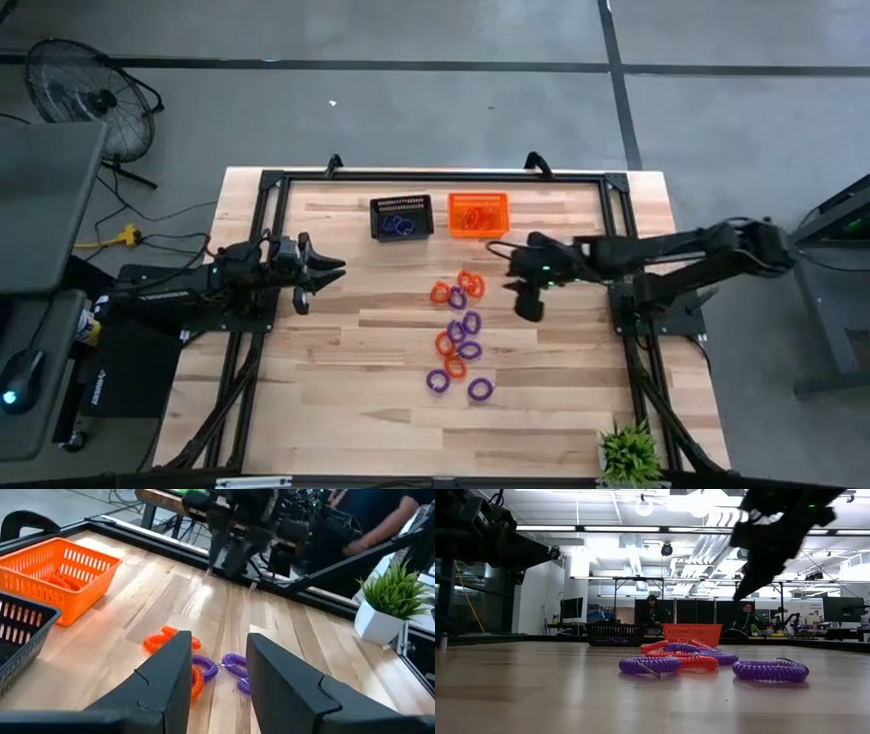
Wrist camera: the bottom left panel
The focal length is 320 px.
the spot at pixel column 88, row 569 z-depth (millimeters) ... 487
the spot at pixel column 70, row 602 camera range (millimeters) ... 366
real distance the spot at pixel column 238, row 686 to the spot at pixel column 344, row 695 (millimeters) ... 334
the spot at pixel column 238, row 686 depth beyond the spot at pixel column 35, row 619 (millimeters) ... 79
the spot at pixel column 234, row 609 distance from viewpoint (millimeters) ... 607
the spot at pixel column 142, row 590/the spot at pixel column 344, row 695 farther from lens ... spot at pixel column 142, row 590
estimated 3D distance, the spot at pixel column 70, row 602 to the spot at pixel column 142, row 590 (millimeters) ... 191
